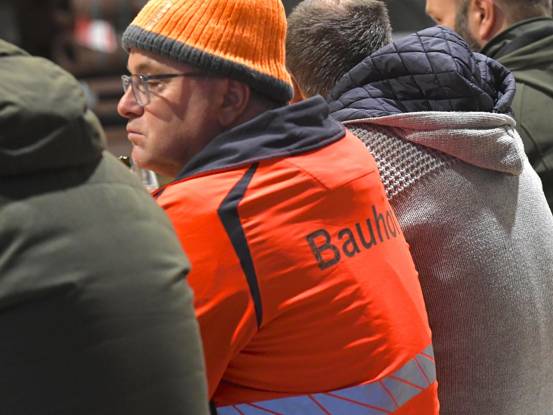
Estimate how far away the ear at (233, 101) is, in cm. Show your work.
Edge pixels: (238, 82), (225, 129)
True size ≈ 6.6 cm
Size in pixels = √((238 - 225)² + (129 - 82)²) = 49 px
Focal length ≈ 2650 px
Depth = focal length · true size / size in pixels = 2650 · 6.6 / 49 = 356.9 cm
